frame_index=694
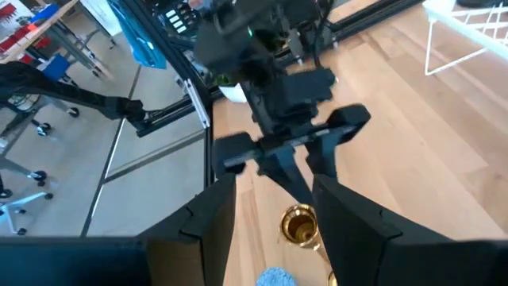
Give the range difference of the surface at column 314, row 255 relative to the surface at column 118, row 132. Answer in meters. Close to -2.54 m.
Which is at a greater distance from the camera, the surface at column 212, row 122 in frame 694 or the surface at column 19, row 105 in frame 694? Probably the surface at column 19, row 105 in frame 694.
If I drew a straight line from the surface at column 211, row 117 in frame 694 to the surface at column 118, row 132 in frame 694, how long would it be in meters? It's about 2.59 m.
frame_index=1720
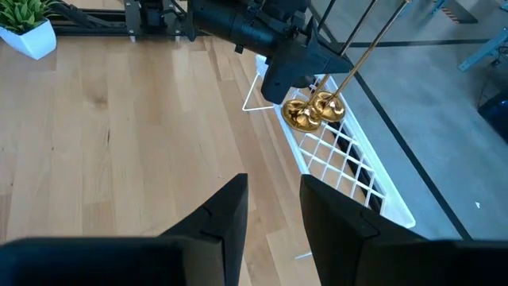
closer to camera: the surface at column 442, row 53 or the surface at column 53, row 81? It looks like the surface at column 53, row 81 is nearer.
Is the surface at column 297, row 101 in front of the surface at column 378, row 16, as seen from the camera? Yes.
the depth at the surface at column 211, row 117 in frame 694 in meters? About 0.78 m from the camera.
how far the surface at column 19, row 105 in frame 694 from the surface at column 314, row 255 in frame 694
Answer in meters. My estimate is 4.58 m.
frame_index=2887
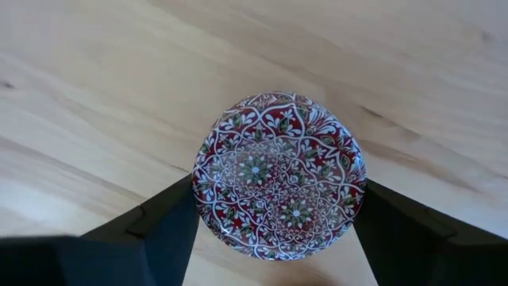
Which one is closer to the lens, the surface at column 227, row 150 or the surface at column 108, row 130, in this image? The surface at column 227, row 150 is nearer.
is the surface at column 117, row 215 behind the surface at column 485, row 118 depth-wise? Yes.
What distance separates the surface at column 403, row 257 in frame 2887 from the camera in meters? Its depth is about 0.07 m.
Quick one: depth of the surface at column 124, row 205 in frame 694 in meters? The depth is 2.08 m.
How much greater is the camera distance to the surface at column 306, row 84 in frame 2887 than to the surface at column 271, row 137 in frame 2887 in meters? 0.03 m more distance.
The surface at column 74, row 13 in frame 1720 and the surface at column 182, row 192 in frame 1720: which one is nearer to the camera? It's the surface at column 182, row 192 in frame 1720.
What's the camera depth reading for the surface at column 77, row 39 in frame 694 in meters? Approximately 4.54 m.
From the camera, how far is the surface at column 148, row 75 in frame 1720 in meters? 0.58 m from the camera.
